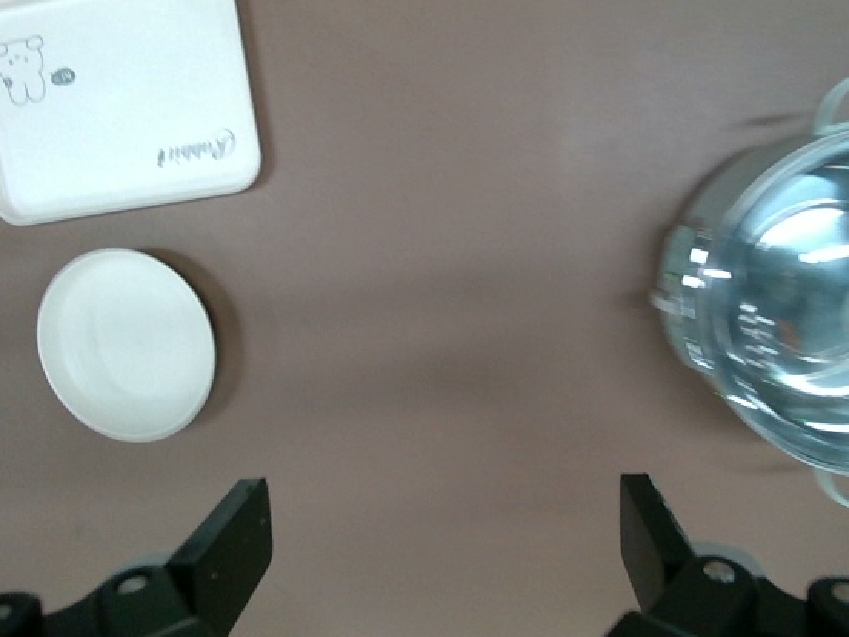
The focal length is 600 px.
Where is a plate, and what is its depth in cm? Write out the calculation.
Pixel: (125, 343)
Opposite edges: (56, 275), (196, 414)
Apparent span = √((196 - 56)² + (414 - 275)²) = 197 px
True span ≈ 20.5 cm
Depth = focal length × true span / apparent span = 600 × 20.5 / 197 = 62.4 cm
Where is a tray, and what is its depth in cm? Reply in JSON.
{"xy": [122, 93], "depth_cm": 58.4}
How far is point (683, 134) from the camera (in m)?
0.521
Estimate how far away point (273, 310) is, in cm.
59.9
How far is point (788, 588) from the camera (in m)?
0.558
